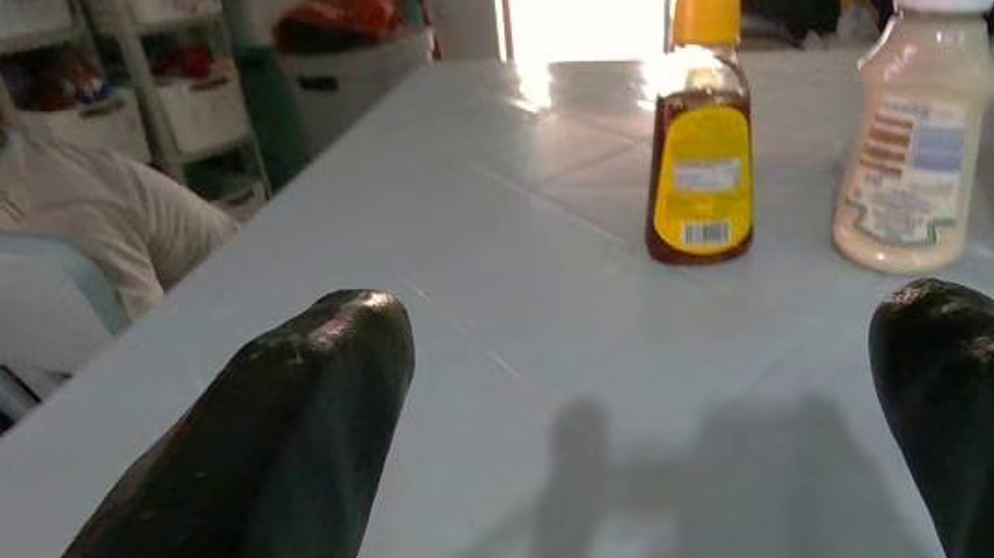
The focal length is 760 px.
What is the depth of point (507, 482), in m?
0.258
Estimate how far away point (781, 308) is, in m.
0.352
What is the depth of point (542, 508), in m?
0.246
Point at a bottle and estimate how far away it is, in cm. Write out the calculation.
Location: (930, 75)
Opposite edges: (866, 101), (981, 120)
Apparent size = √((981 - 866)² + (120 - 101)²) = 117 px
True size ≈ 5.0 cm
Distance from the camera = focal length × true size / apparent size = 760 × 5.0 / 117 = 32.5 cm
